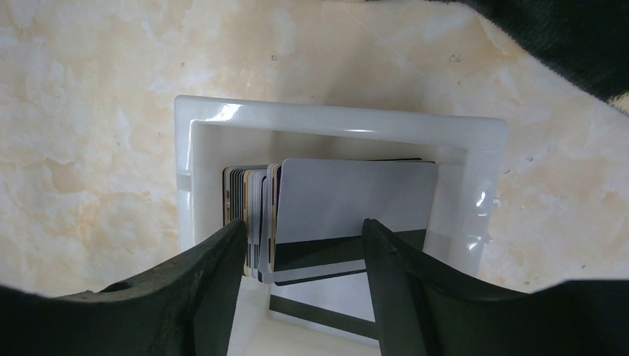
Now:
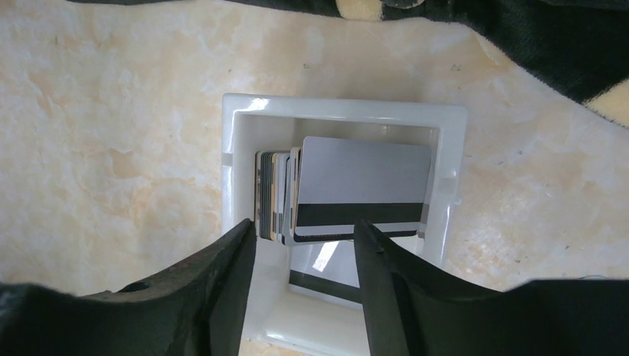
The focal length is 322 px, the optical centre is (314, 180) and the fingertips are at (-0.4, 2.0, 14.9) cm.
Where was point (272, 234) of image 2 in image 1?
[246, 269]
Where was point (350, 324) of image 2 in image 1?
[339, 353]
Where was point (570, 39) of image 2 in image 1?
[599, 22]
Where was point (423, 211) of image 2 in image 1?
[426, 238]
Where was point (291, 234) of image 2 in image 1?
[269, 270]
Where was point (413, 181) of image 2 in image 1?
[416, 205]
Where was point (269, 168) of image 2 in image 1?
[241, 189]
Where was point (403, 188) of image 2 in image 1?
[404, 215]
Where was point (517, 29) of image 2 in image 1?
[533, 10]
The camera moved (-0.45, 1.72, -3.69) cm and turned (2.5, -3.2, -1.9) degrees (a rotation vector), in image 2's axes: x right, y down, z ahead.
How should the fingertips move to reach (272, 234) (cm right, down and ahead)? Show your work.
Same point in image 1: (246, 269)
Lens distortion: small
Without the rotation = (246, 269) rotated by (-2.5, 3.2, 1.9) degrees = (261, 281)
Parallax in y = 281 - 234 = 47 px
Pixels from centre = 281 - 180 = 101 px
Depth = (focal length * move down - pixels from centre * move ahead) / parallax = (322 * 1.72 - 101 * (-3.69)) / 47 = (553.84 - (-372.69)) / 47 = 926.53 / 47 = 19.7 cm
Right of the camera = (x - centre x) * depth / focal length = (272 - 314) * 19.7 / 322 = -2.6 cm
Down from the camera = (y - centre y) * depth / focal length = (234 - 180) * 19.7 / 322 = 3.3 cm
Offset = (right, down, depth) - fingertips = (-2.6, 3.3, 19.7) - (-0.4, 2.0, 14.9) = (-2.2, 1.3, 4.8) cm
Between the fingers? no
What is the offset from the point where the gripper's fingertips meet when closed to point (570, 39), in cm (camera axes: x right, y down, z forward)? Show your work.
Same point in image 1: (599, 22)
Lens distortion: small
Without the rotation = (599, 22) rotated by (-2.5, 3.2, 1.9) degrees = (632, 41)
Parallax in x = 632 - 570 = 62 px
Pixels from centre = 632 - 314 = 318 px
Depth = (focal length * move right - pixels from centre * move ahead) / parallax = (322 * (-0.45) - 318 * (-3.69)) / 62 = (-144.9 - (-1173.42)) / 62 = 1028.52 / 62 = 16.6 cm
Right of the camera: about 13.4 cm
Down from the camera: about -7.3 cm
Offset = (right, down, depth) - fingertips = (13.4, -7.3, 16.6) - (-0.4, 2.0, 14.9) = (13.8, -9.3, 1.7) cm
Between the fingers? no
